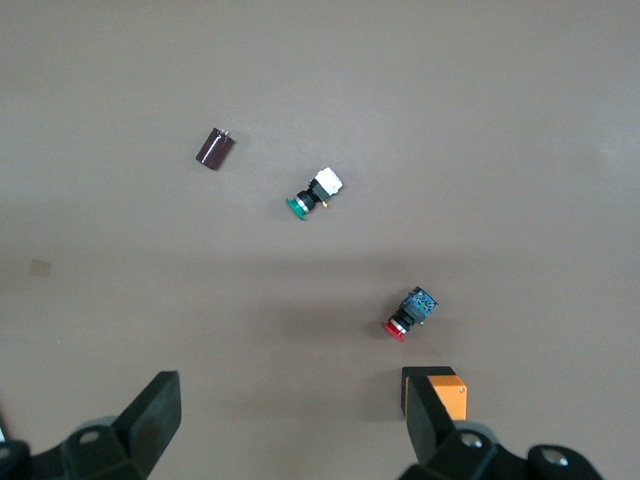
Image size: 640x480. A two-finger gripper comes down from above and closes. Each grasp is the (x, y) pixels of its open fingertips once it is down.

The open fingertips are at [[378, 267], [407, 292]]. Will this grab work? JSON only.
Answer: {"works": false, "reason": "finger_hits_object"}

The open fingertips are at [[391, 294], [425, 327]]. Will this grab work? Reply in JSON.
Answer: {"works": true}

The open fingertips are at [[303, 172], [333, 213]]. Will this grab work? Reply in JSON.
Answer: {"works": true}

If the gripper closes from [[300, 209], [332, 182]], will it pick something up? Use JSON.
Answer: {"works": false, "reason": "too_narrow"}

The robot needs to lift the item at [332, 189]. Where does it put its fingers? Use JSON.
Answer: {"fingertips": [[302, 179], [330, 211]]}

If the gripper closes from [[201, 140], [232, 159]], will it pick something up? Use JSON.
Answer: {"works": true}

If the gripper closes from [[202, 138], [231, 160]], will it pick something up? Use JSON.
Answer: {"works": true}

